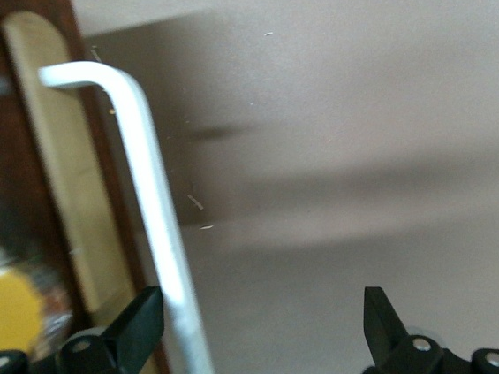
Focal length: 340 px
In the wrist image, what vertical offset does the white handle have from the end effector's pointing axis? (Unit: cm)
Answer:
up by 9.3
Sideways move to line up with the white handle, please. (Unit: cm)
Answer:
left by 5.6
